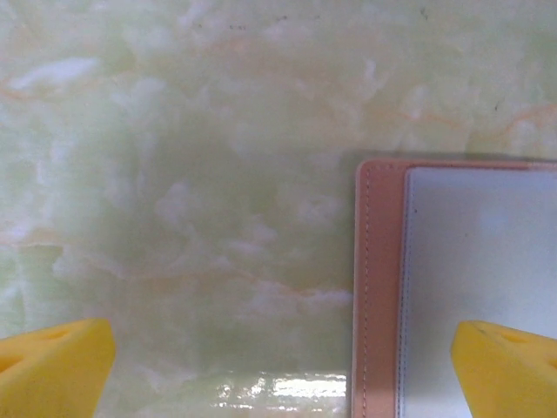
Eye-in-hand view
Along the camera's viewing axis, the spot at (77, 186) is 11.9cm out.
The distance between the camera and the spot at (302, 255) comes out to 12.0cm.
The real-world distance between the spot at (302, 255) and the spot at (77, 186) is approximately 8.2cm.
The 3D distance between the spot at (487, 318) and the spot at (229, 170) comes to 10.3cm.
